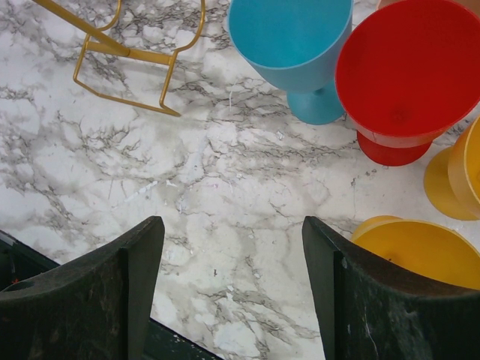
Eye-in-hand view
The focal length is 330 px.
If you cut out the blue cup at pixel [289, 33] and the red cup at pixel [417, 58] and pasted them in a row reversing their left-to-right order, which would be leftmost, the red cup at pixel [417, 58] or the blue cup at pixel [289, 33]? the red cup
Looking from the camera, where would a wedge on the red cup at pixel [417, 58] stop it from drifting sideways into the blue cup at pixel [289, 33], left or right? left
